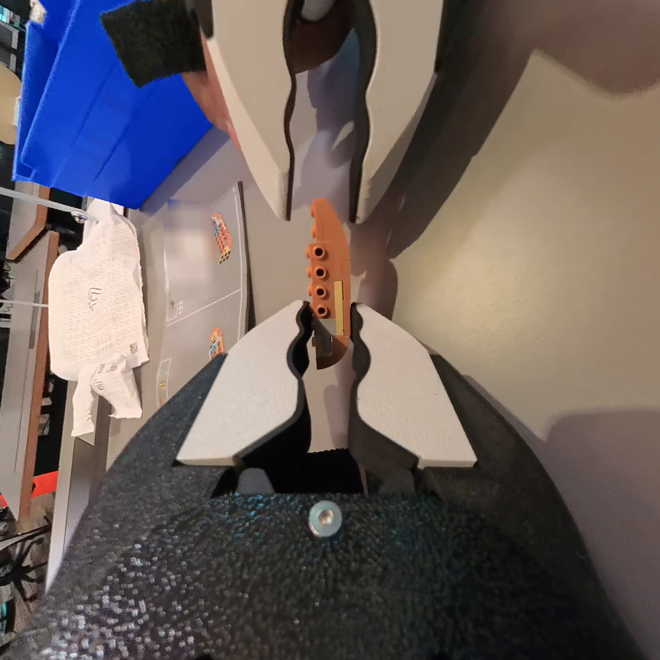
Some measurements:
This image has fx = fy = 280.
In this image, the depth of the spot at (397, 257) is roughly 14.4 centimeters.
A string stretched from the spot at (560, 141) to the spot at (258, 144) would measure 11.7 centimeters.
The scene depth at the spot at (124, 256) is 31.7 centimeters.
The real-world distance between the spot at (397, 257) and the spot at (124, 256) is approximately 32.3 centimeters.
Comparing the spot at (227, 619) and the spot at (552, 214), the more distant object is the spot at (552, 214).
